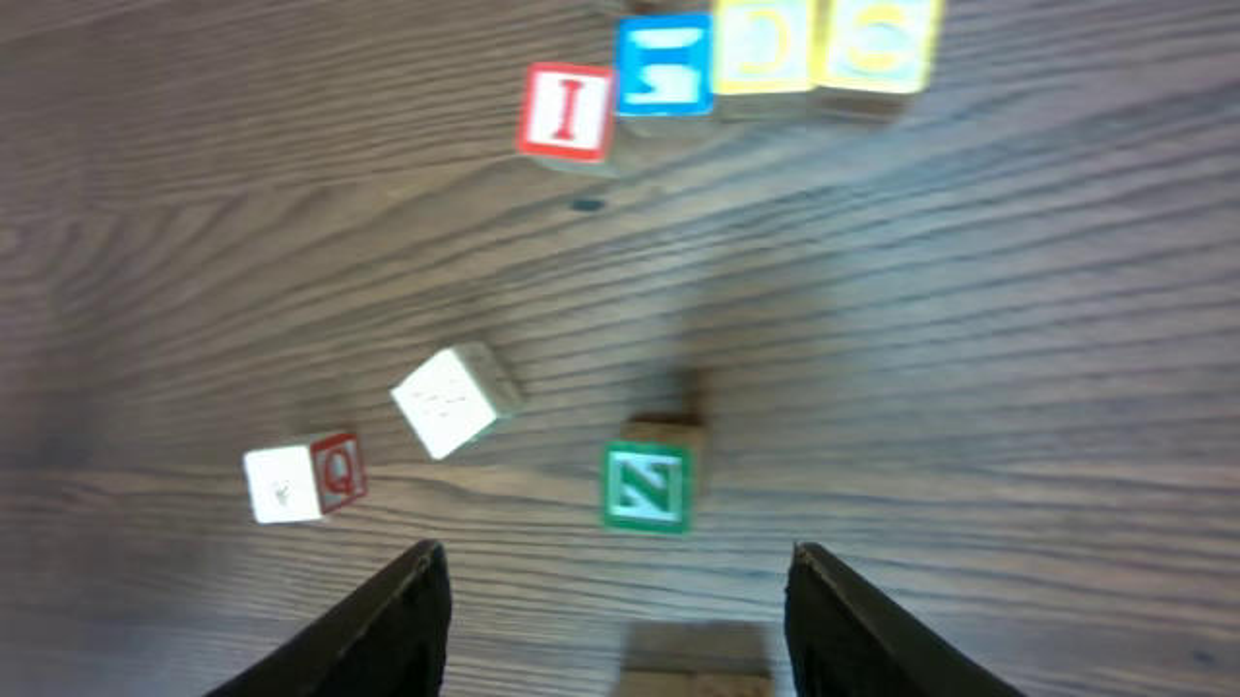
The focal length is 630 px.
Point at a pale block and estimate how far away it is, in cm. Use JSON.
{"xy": [458, 395], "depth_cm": 22.1}
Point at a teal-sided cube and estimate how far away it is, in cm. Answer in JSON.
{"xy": [651, 461], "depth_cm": 20.4}
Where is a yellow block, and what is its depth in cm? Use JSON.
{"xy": [876, 37], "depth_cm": 17.6}
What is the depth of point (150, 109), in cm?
28.3
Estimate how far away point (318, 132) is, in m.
0.261
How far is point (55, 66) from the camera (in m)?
0.295
